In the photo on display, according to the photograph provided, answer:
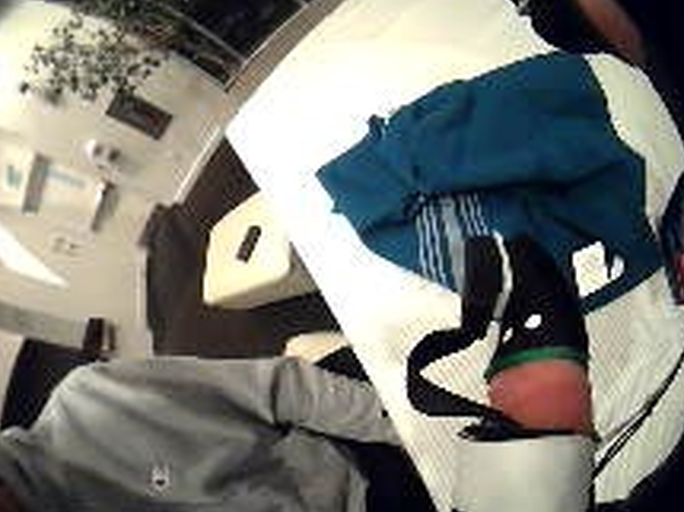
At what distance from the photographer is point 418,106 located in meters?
0.305

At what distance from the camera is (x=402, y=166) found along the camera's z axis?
0.937 feet

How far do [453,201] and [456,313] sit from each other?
114mm

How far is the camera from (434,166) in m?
0.264

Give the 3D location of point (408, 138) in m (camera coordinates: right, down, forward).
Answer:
(0.084, -0.141, 0.285)

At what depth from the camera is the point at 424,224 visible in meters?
0.263

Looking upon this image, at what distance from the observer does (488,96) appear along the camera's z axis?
0.234m

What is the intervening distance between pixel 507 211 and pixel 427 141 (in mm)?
116

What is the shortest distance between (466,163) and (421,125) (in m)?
0.075

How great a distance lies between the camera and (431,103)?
0.964 feet

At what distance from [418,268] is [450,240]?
4.2cm

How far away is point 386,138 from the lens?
0.307 m

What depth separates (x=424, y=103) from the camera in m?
0.302

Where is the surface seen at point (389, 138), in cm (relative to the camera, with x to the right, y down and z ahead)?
(6.5, -15.0, 30.4)

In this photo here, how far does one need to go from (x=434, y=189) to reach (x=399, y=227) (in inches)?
2.21

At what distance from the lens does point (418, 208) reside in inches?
10.65

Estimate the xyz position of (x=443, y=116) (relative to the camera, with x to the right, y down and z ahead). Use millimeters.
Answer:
(122, -160, 259)
